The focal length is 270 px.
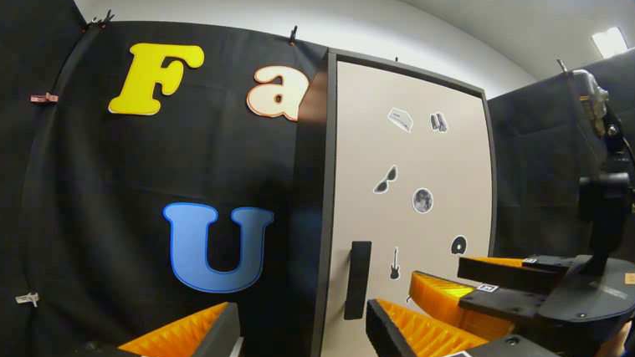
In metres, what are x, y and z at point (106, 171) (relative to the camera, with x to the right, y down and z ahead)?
(-0.616, -0.021, 0.610)

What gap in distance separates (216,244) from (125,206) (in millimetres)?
305

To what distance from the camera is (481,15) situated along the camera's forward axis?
1478 mm

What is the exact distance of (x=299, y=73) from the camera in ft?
3.10

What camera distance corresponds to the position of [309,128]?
1.868 ft

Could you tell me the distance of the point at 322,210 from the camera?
1.323ft

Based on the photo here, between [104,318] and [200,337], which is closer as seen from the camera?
[200,337]

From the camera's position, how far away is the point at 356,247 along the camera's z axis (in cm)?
36.9

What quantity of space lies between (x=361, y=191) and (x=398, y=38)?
1.40 metres

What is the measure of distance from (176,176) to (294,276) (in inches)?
18.39

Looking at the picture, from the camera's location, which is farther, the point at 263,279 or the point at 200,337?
the point at 263,279

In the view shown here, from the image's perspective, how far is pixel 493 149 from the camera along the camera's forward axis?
48.4 centimetres

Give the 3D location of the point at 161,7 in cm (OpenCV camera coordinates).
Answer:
(-64.9, -84.2, 77.3)

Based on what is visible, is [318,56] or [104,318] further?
[318,56]

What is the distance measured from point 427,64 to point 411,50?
13.7 centimetres

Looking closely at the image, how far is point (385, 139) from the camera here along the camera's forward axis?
438mm

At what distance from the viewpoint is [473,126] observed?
1.573 ft

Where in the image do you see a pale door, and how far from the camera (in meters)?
[408, 224], 0.424 meters
